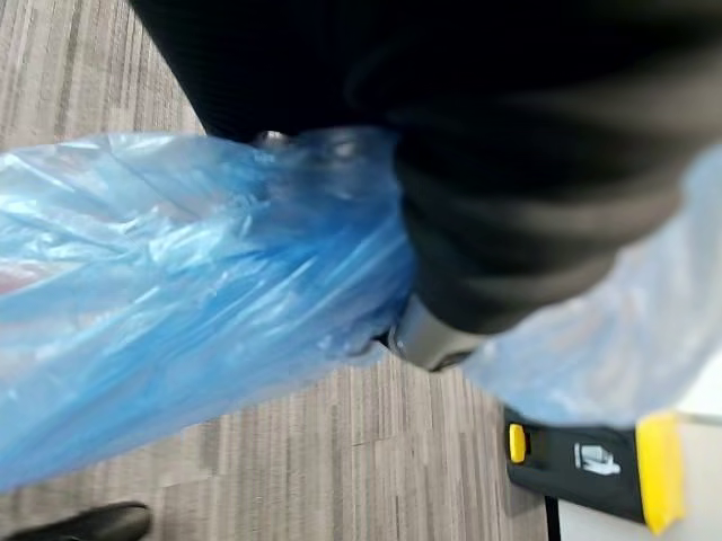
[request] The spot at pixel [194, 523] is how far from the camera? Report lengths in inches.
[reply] Estimated at 22.6 in.
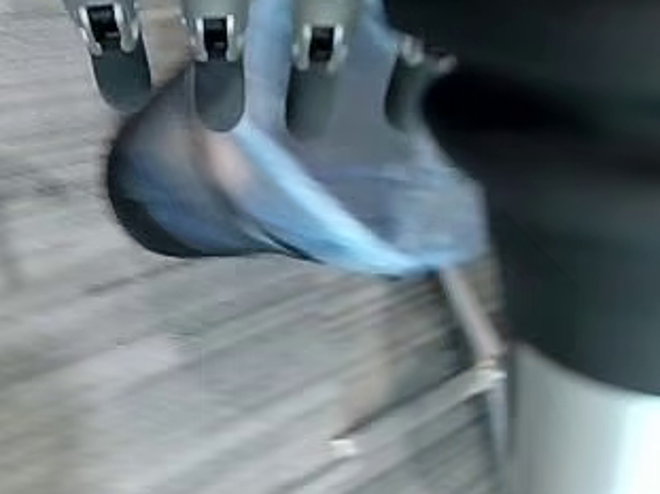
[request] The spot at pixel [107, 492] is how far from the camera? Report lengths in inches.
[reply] Estimated at 24.0 in.
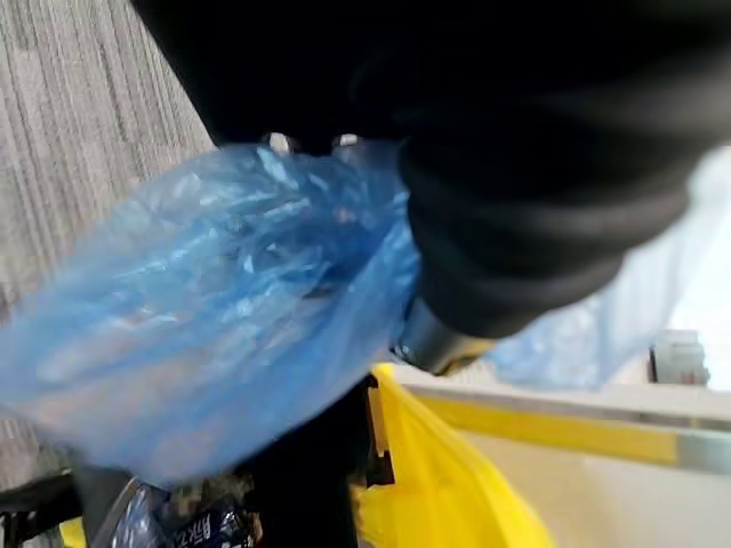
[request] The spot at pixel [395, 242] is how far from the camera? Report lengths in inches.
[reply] Estimated at 4.0 in.
